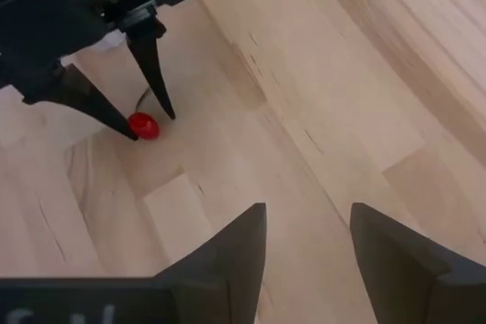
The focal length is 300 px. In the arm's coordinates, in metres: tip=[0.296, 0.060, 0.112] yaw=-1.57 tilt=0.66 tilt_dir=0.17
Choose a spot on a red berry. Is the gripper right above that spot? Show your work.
Red berry: pixel (144, 126)
Spot straight below the gripper: (319, 232)
Gap right in the picture: about -0.144 m
Gap up in the picture: about 0.087 m
Picture right, in the arm's axes = (cos(yaw), sin(yaw)) = (cos(-1.57), sin(-1.57)) = (0.001, -1.000)
Picture up, in the arm's axes = (-sin(yaw), cos(yaw)) = (1.000, 0.001)
Move = gap right * picture right + gap up * picture up = -0.144 * (0.001, -1.000) + 0.087 * (1.000, 0.001) = (0.087, 0.144) m
Goal = tip + move = (0.296, 0.060) + (0.087, 0.144) = (0.383, 0.204) m
Distance to move = sqrt(0.087^2 + 0.144^2) = 0.168 m
Lined up (within 0.02 m)? 0.168 >= 0.02, so no
